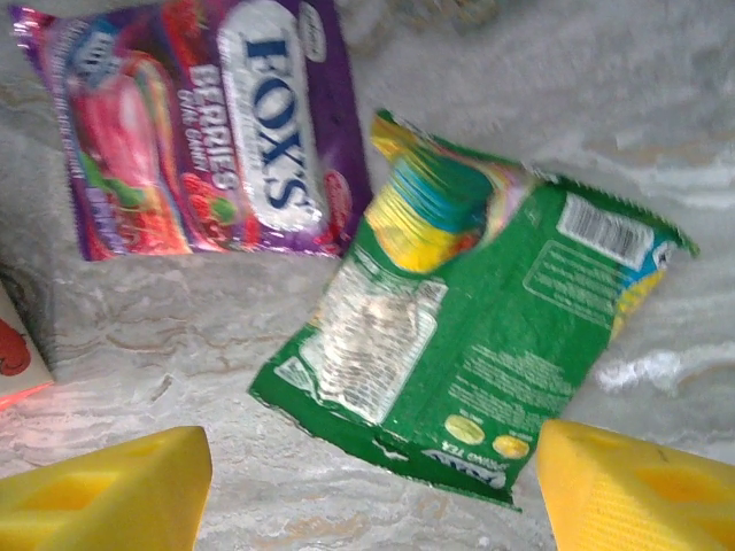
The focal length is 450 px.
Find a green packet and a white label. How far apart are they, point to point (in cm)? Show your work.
Green packet: at (488, 278), depth ≈ 17.5 cm
White label: at (264, 66), depth ≈ 19.1 cm
Difference across the image ≈ 12.9 cm
Depth difference = 19.1 − 17.5 = 1.6 cm
Straight-line distance = √(difference across the image² + depth difference²) = √(12.9² + 1.6²) = 13.0 cm
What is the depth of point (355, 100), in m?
0.21
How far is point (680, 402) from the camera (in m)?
0.20
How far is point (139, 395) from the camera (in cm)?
28.5
